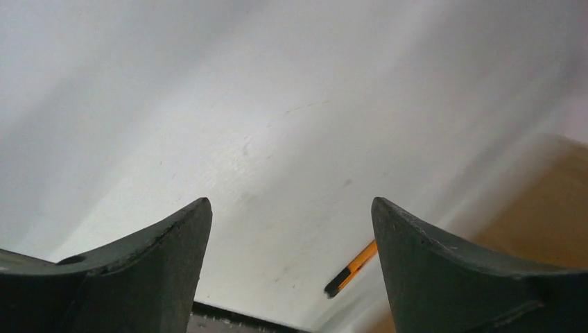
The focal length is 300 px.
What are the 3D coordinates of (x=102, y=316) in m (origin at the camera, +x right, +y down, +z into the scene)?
(-0.043, 0.033, 0.066)

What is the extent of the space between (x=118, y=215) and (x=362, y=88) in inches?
11.48

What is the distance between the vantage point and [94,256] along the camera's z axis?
0.08 m

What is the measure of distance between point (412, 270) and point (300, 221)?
33.0 cm

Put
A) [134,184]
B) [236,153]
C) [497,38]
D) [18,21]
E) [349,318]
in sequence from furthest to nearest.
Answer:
[349,318]
[497,38]
[236,153]
[134,184]
[18,21]

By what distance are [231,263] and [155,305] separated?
0.33m

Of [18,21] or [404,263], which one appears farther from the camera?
[18,21]

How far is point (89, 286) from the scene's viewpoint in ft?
0.20

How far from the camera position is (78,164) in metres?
0.25

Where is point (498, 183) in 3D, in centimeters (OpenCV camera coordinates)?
(45.9, 3.7, 66.9)

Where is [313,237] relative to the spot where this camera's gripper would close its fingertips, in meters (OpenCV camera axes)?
(0.028, 0.090, 0.307)

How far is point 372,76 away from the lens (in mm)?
341

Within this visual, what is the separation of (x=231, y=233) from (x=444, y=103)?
347 mm

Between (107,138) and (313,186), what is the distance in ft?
0.78

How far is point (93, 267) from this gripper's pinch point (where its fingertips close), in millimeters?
93

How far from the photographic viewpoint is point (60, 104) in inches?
8.70

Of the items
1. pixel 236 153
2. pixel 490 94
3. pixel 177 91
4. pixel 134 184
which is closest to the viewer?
pixel 177 91

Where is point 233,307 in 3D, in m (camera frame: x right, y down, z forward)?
(-0.098, 0.219, 0.464)

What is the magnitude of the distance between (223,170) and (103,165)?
109 millimetres

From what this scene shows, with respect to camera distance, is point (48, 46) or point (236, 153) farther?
point (236, 153)

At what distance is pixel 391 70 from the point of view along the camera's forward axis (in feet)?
1.14

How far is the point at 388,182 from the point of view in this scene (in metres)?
0.47

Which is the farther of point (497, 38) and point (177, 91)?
point (497, 38)

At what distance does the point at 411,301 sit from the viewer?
9.9cm

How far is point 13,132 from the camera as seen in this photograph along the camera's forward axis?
0.22 meters

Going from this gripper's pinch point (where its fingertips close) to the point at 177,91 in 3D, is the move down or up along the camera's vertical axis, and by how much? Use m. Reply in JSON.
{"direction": "up", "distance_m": 0.082}

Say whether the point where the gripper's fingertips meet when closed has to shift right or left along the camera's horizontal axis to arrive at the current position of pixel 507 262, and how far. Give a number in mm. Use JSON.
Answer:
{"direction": "right", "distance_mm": 53}
